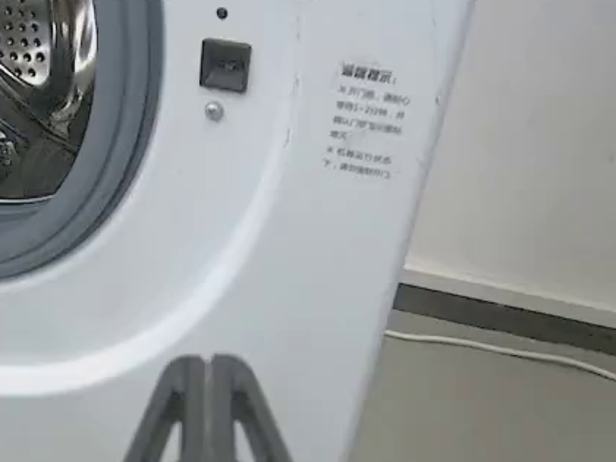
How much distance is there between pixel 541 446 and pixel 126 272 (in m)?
0.588

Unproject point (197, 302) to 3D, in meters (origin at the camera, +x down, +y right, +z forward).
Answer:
(0.039, -0.061, 0.390)

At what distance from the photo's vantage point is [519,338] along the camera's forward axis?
0.969m

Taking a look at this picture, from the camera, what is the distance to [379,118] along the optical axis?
1.040ft

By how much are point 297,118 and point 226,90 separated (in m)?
0.042

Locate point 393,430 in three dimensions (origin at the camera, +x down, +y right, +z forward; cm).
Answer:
(22.3, 9.6, 80.6)

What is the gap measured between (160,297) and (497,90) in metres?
0.561

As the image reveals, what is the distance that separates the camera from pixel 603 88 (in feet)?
2.715

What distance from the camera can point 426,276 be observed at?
38.03 inches

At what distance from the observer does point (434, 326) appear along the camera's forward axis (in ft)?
3.190

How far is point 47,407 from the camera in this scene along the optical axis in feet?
1.454

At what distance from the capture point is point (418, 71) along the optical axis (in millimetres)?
306

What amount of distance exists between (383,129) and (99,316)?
209 millimetres

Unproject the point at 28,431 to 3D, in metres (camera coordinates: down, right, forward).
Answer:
(0.137, -0.191, 0.459)

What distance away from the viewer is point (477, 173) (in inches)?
35.34

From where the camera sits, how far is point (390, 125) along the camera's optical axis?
0.318 meters

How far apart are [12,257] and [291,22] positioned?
0.218 m

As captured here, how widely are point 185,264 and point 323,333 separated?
84 millimetres
